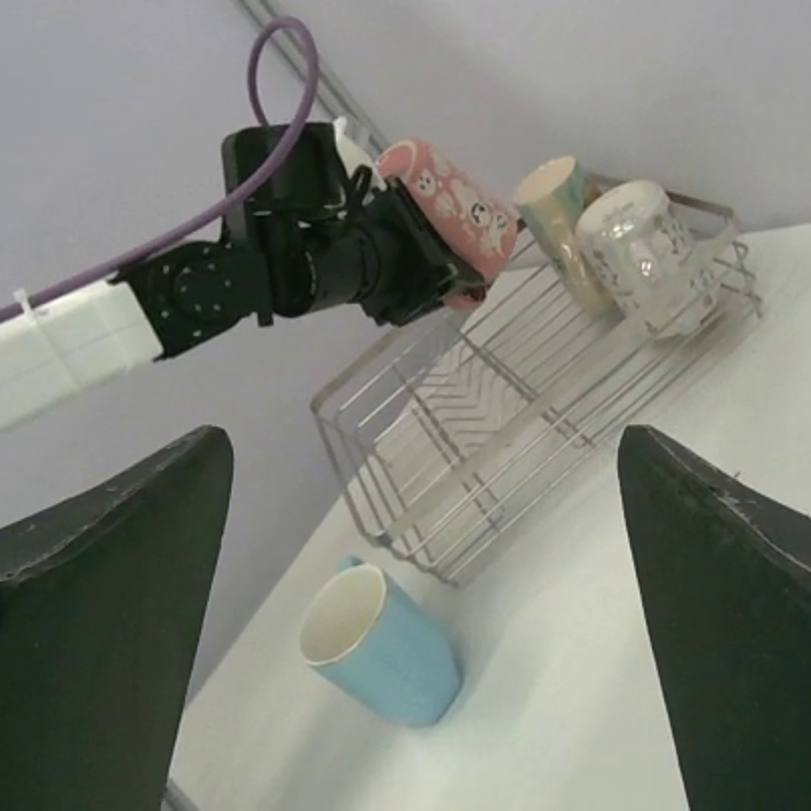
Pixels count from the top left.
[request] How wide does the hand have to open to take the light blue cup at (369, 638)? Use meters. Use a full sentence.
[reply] To fit around the light blue cup at (369, 638), the fingers should spread 0.08 m.
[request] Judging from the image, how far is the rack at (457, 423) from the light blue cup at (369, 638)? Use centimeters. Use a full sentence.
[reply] Taking depth into account, the rack at (457, 423) and the light blue cup at (369, 638) are 37 cm apart.
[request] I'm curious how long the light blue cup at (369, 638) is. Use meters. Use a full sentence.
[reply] Taking its longest dimension, the light blue cup at (369, 638) measures about 0.13 m.
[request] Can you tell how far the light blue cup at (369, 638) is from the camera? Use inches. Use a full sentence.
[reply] Along the camera's viewing axis, the light blue cup at (369, 638) is 21 in out.
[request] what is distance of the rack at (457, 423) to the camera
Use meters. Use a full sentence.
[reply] Along the camera's viewing axis, the rack at (457, 423) is 0.88 m out.
